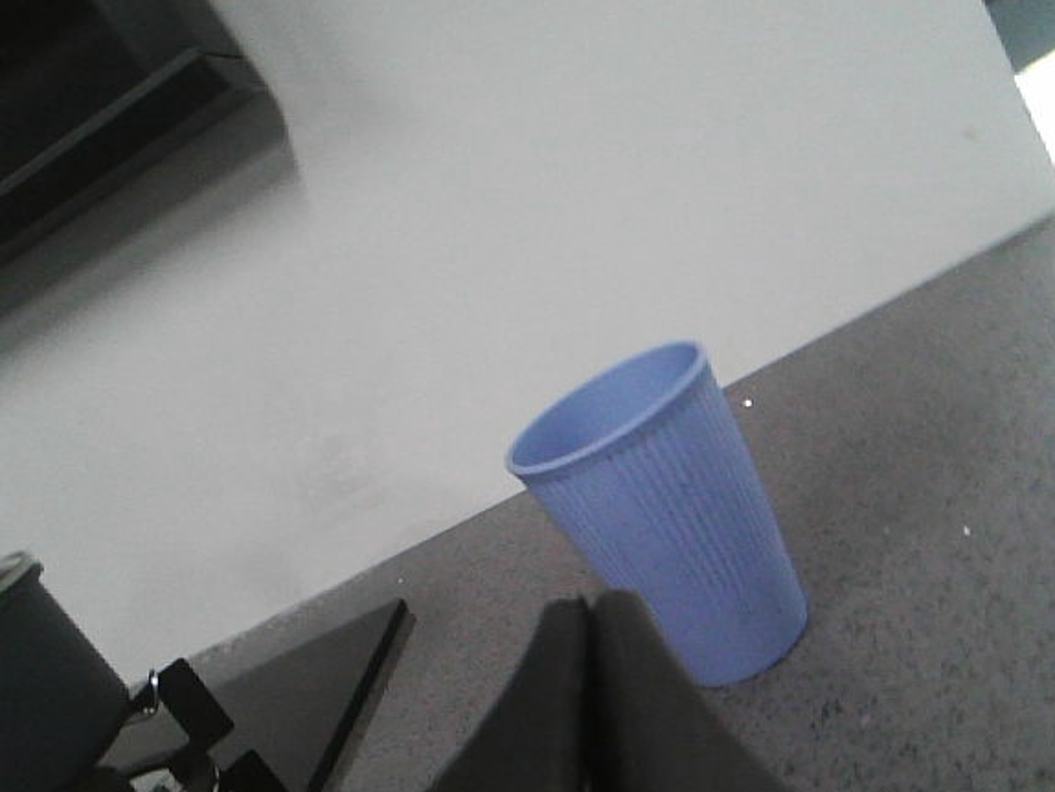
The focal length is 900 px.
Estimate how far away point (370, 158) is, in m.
0.570
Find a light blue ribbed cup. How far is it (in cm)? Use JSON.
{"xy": [638, 465], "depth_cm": 28.8}
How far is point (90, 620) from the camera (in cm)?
70.4
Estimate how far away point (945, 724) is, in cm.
25.5
